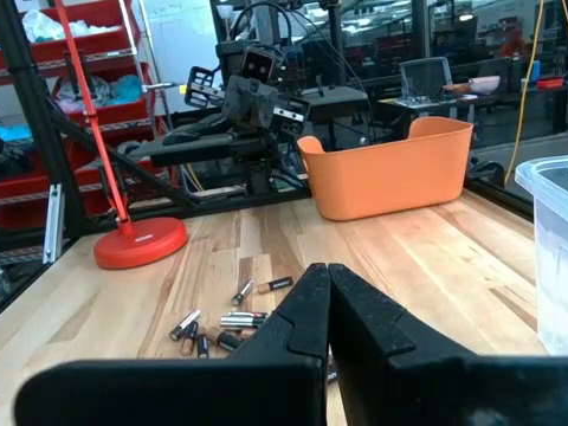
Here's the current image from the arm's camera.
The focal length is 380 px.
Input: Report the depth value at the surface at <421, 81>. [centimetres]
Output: Roughly 296.3 cm.
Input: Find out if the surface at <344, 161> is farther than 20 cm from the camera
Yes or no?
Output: Yes
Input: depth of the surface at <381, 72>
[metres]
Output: The camera is 3.548 m from the surface at <381, 72>.
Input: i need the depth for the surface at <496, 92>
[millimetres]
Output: The camera is 2393 mm from the surface at <496, 92>.
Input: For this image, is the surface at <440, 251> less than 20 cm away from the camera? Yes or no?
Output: No
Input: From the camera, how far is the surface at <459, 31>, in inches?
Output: Somewhere near 138.6 in.
